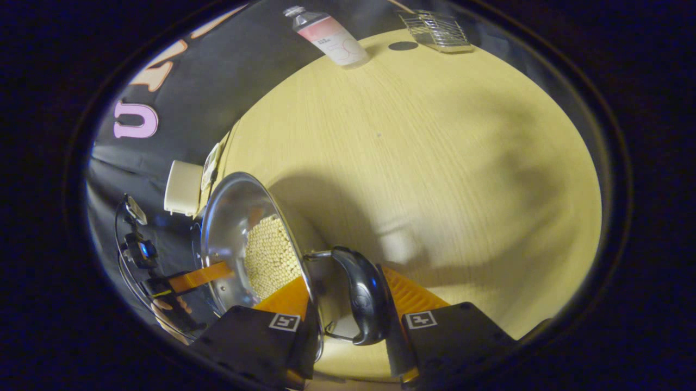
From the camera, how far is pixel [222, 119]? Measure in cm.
~39.9 centimetres
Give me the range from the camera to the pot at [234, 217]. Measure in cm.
~23.3 centimetres
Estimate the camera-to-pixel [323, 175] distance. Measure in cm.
~20.7 centimetres
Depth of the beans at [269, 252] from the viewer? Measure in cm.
~21.9 centimetres
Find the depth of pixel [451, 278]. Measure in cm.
~12.0 centimetres
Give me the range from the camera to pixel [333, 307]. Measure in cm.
~10.7 centimetres
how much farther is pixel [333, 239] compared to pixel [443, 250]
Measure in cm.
~5.6 centimetres
